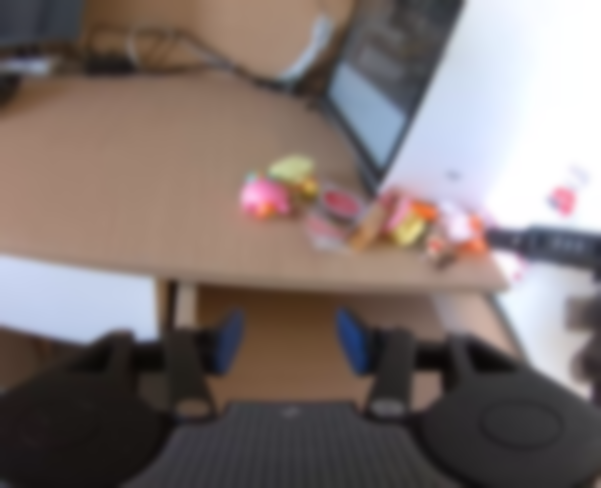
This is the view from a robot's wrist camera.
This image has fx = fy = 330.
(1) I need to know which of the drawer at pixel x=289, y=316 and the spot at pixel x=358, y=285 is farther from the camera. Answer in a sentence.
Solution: Looking at the drawer at pixel x=289, y=316 and the spot at pixel x=358, y=285, the one further back is the drawer at pixel x=289, y=316.
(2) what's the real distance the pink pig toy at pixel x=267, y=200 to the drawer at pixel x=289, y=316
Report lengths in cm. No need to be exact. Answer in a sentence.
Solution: In the real scene, the pink pig toy at pixel x=267, y=200 and the drawer at pixel x=289, y=316 are separated by 15 cm, point to point.
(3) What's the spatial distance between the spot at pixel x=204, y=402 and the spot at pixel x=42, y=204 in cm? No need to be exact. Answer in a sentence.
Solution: The spot at pixel x=204, y=402 and the spot at pixel x=42, y=204 are 32 cm apart.
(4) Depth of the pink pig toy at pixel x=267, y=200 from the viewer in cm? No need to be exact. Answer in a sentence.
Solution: The pink pig toy at pixel x=267, y=200 appears at a camera distance of 35 cm.
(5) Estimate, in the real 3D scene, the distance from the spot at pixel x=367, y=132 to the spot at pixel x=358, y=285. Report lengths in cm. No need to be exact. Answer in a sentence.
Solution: The Euclidean distance from the spot at pixel x=367, y=132 to the spot at pixel x=358, y=285 measures 30 cm.
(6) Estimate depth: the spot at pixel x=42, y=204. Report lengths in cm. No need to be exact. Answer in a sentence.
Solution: The spot at pixel x=42, y=204 sits 26 cm from the camera.
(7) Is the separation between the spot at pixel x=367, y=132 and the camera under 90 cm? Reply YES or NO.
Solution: YES
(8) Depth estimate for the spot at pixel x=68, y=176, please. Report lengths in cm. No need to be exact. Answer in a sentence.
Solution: The estimated depth of the spot at pixel x=68, y=176 from the camera is 30 cm.
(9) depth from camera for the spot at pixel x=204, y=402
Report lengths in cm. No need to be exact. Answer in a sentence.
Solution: The spot at pixel x=204, y=402 has a depth from the camera of 6 cm.
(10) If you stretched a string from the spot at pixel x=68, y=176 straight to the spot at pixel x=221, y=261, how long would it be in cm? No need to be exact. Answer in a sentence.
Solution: A straight line from the spot at pixel x=68, y=176 to the spot at pixel x=221, y=261 would be 21 cm long.
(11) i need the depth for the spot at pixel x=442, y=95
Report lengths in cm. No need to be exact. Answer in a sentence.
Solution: Along the camera's viewing axis, the spot at pixel x=442, y=95 is 35 cm out.
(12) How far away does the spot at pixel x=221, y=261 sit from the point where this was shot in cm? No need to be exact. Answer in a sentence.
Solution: Relative to the camera, the spot at pixel x=221, y=261 sits at a depth of 29 cm.
